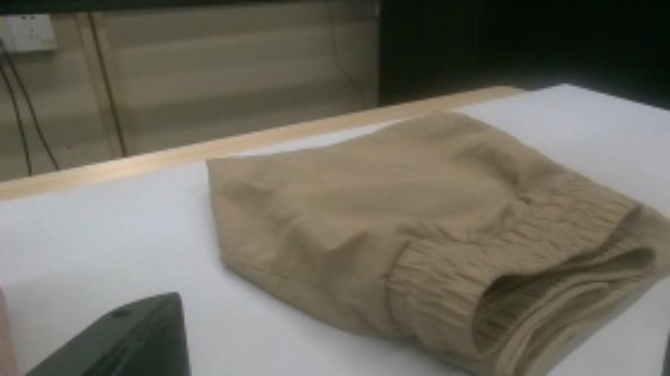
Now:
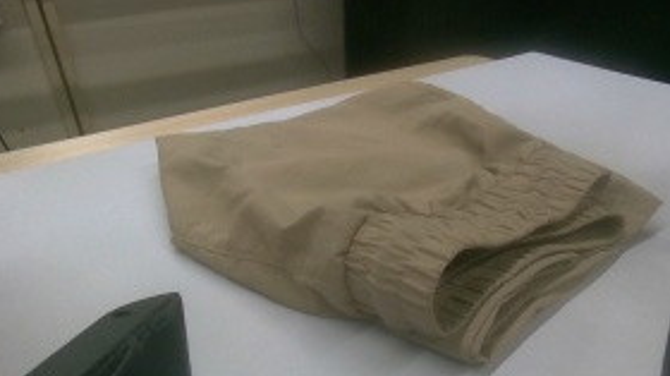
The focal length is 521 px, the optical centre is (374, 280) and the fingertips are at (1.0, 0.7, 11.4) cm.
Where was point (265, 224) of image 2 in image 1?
[311, 246]
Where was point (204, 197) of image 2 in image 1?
[251, 218]
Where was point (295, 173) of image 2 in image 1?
[338, 198]
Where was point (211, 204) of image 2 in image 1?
[258, 225]
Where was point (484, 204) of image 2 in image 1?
[518, 233]
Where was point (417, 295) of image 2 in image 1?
[455, 318]
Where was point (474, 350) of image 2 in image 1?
[508, 373]
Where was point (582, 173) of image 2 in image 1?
[615, 206]
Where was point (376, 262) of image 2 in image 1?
[418, 285]
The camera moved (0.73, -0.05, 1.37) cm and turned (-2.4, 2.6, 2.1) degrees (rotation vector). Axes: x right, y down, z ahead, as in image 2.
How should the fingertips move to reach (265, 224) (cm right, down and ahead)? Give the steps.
In image 1: (311, 246)
Lens distortion: small
With the camera's turn undone = (311, 246) rotated by (2.4, -2.6, -2.1) degrees = (285, 227)
Disparity in x = 285 − 265 = 20 px
Pixels from centre = 285 − 374 = -89 px
Depth = (focal length × move right − pixels from centre × move ahead) / disparity = (521 × 0.73 − (-89) × 1.37) / 20 = (380.33 − (-121.93)) / 20 = 502.26 / 20 = 25.1 cm
Right of the camera = (x − centre x) × depth / focal length = (265 − 374) × 25.1 / 521 = -5.3 cm
Down from the camera = (y − centre y) × depth / focal length = (224 − 280) × 25.1 / 521 = -2.7 cm
From the fingertips = (right, down, depth) − fingertips = (-5.3, -2.7, 25.1) − (1.0, 0.7, 11.4) = (-6.3, -3.4, 13.7) cm
Between the fingers? no
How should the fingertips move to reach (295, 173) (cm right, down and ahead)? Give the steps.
In image 1: (338, 198)
Lens distortion: small
With the camera's turn undone = (338, 198) rotated by (2.4, -2.6, -2.1) degrees = (310, 177)
Disparity in x = 310 − 295 = 15 px
Pixels from centre = 310 − 374 = -64 px
Depth = (focal length × move right − pixels from centre × move ahead) / disparity = (521 × 0.73 − (-64) × 1.37) / 15 = (380.33 − (-87.68)) / 15 = 468.01 / 15 = 31.2 cm
Right of the camera = (x − centre x) × depth / focal length = (295 − 374) × 31.2 / 521 = -4.7 cm
Down from the camera = (y − centre y) × depth / focal length = (173 − 280) × 31.2 / 521 = -6.4 cm
From the fingertips = (right, down, depth) − fingertips = (-4.7, -6.4, 31.2) − (1.0, 0.7, 11.4) = (-5.7, -7.1, 19.8) cm
Between the fingers? no
